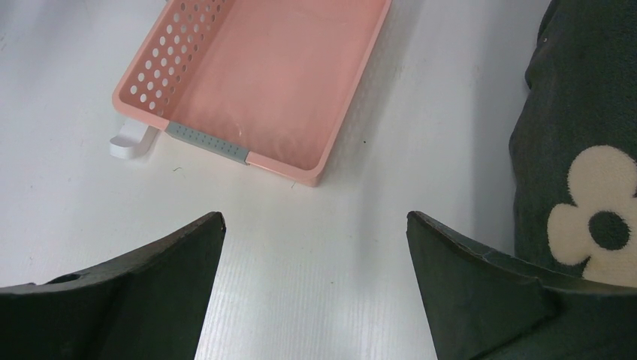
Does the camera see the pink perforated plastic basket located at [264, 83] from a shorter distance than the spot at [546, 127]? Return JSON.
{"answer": false}
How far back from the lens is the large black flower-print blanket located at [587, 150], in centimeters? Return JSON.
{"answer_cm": 20.2}
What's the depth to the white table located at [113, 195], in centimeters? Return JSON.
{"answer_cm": 35.9}
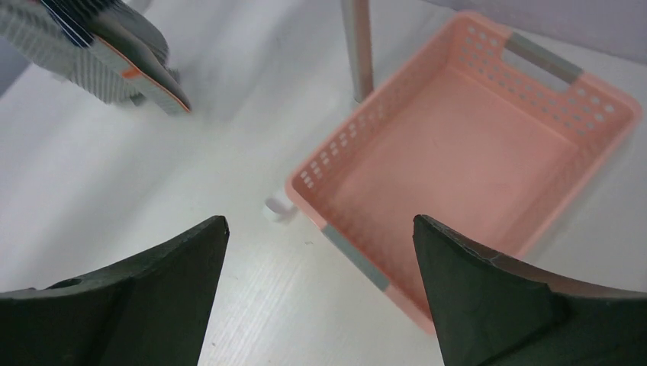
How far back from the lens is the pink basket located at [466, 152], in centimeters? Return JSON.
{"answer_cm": 40.1}
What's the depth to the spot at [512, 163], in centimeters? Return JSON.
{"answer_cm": 38.8}
